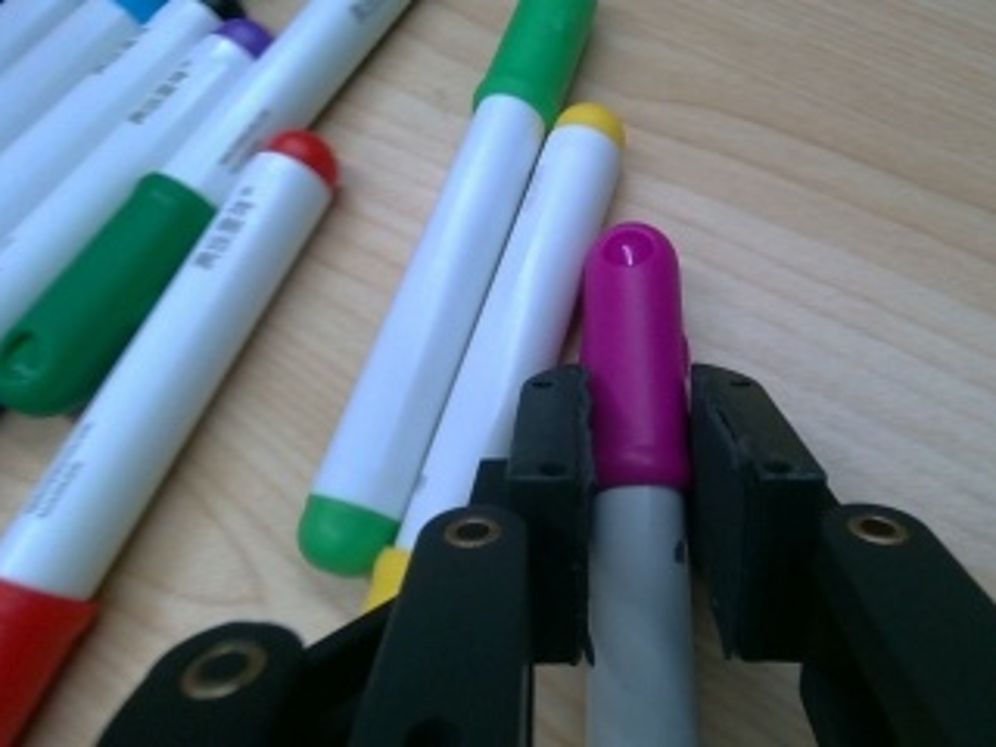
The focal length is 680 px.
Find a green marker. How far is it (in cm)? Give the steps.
Position in the image: (443, 294)
Edge pixels: (407, 264), (482, 294)
Size in pixels = sqrt((482 - 407)^2 + (294 - 264)^2) = 81 px
Physical size ≈ 1.5 cm
Depth = focal length * physical size / size in pixels = 680 * 1.5 / 81 = 12.6 cm
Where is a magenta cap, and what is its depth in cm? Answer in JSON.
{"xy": [636, 353], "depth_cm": 9.3}
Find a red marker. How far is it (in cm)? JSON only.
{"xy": [157, 406], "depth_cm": 11.2}
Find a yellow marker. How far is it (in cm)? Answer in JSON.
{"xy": [521, 319], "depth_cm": 11.7}
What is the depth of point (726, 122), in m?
0.145
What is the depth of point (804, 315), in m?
0.126
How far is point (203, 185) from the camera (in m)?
0.125
